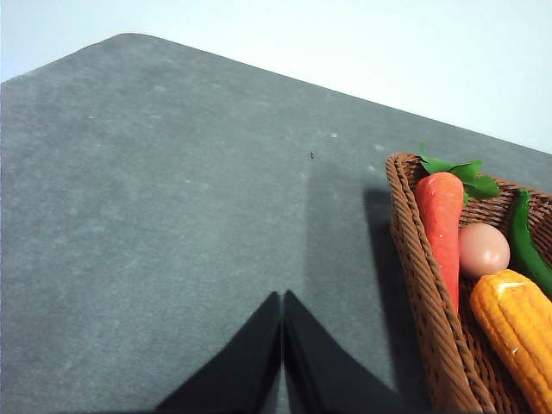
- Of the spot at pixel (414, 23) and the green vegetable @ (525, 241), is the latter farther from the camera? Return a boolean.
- false
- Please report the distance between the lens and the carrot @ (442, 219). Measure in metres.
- approximately 0.324 m
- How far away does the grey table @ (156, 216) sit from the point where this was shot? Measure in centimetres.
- approximately 32.1 cm
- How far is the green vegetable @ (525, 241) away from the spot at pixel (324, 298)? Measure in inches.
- approximately 8.2 in
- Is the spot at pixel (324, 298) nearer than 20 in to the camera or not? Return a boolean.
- true
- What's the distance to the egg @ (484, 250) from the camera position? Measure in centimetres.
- approximately 31.6 cm
